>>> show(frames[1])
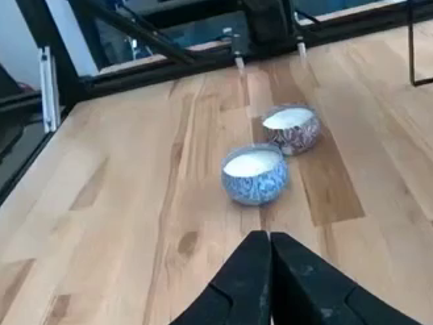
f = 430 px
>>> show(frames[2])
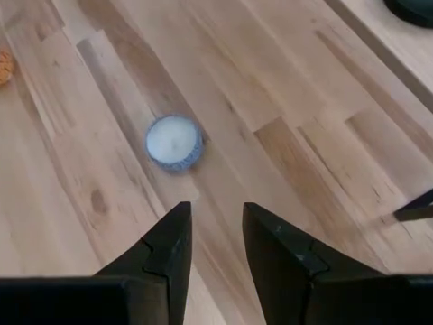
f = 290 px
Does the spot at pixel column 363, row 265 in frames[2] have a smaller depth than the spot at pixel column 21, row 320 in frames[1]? Yes.
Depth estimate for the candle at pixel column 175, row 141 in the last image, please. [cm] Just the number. 31.9
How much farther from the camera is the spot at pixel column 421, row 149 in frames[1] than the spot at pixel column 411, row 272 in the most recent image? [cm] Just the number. 11.0
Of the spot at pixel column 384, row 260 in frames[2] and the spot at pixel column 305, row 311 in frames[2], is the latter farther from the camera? No.
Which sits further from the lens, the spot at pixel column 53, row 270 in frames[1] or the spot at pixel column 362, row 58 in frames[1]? spot at pixel column 362, row 58 in frames[1]
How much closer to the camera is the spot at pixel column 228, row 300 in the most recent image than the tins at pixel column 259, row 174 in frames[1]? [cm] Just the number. 8.1
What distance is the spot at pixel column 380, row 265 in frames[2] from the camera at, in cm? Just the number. 29.7
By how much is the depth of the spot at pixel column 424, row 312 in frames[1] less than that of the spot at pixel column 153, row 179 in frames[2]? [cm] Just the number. 8.1
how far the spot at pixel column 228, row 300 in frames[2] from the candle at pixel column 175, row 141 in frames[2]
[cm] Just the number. 17.5
